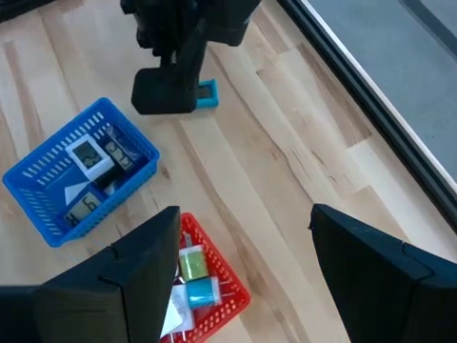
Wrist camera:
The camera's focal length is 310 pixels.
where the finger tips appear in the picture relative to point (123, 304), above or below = above
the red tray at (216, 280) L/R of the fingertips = left
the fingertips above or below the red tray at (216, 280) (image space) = above
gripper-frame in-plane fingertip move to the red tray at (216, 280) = 1.9 centimetres left and 17.2 centimetres down
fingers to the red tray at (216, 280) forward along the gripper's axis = 17.7 centimetres
